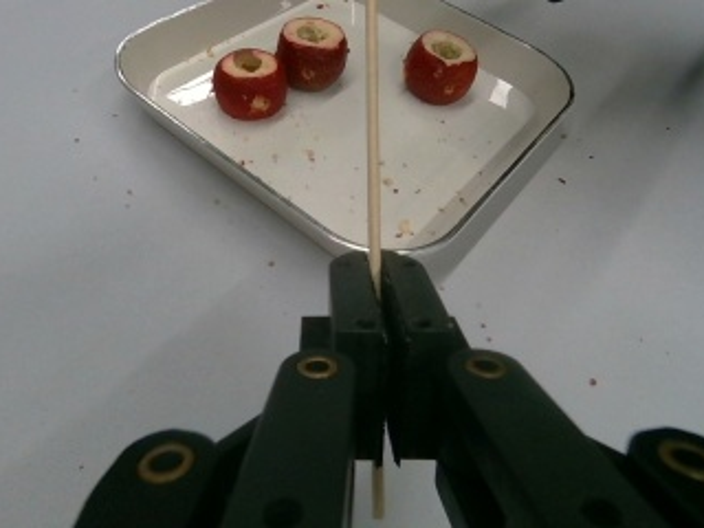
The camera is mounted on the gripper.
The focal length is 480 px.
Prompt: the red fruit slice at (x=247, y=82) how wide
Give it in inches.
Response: Close to 1.1 in.

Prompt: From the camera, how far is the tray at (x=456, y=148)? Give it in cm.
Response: That's 19.6 cm.

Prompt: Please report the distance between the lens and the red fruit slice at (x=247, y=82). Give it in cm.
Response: 17.8 cm or so.

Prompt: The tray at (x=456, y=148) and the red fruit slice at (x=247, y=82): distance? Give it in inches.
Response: They're about 3.5 in apart.

